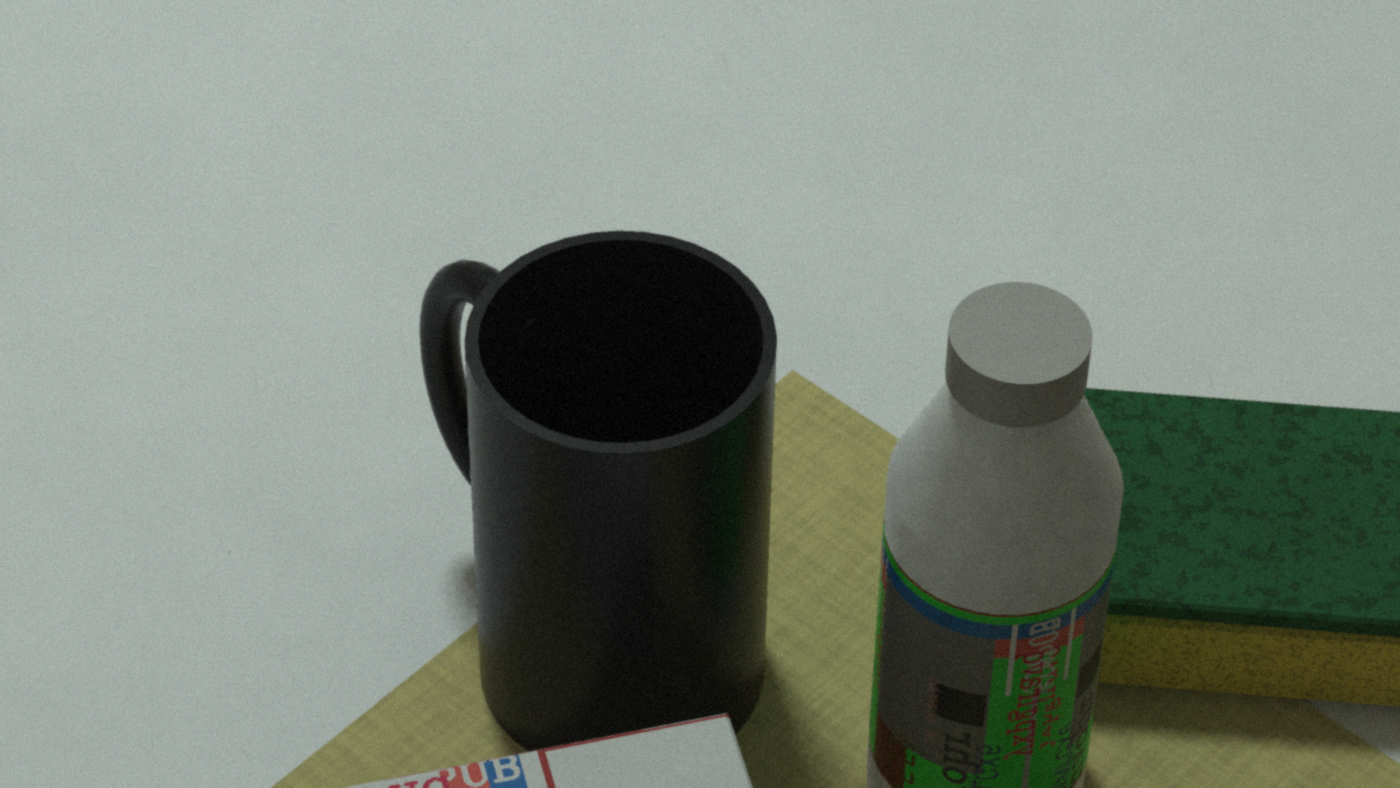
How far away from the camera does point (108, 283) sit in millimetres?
1014

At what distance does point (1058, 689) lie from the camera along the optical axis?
0.845 m

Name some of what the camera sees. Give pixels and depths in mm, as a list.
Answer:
- mug (606, 529): 837 mm

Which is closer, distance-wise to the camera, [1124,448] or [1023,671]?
[1023,671]

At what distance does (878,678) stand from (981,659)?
41mm

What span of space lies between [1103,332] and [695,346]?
0.537 feet

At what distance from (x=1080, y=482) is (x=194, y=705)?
0.235 meters

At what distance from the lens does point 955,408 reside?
804 millimetres

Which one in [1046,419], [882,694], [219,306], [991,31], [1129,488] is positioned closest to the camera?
[1046,419]

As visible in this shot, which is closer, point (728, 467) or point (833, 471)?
point (728, 467)

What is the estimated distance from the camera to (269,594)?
940 mm

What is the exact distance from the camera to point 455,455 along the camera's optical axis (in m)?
0.927

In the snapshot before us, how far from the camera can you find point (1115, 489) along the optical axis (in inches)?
32.30

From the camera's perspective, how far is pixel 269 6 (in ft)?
3.586

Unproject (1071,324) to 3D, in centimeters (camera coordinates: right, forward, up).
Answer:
(7.8, 79.6, 1.5)

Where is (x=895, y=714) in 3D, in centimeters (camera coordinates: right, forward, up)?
(4.4, 86.3, -7.3)

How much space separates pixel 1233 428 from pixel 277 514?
0.785 ft

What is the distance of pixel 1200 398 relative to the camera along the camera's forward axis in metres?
0.945
